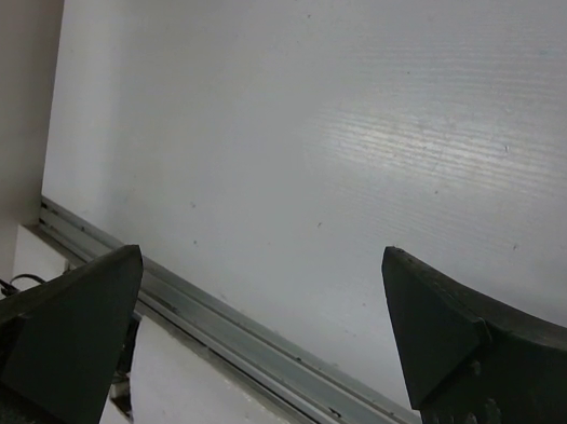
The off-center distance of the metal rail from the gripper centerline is 7.0 cm to the right.
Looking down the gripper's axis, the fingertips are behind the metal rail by 0.6 cm.
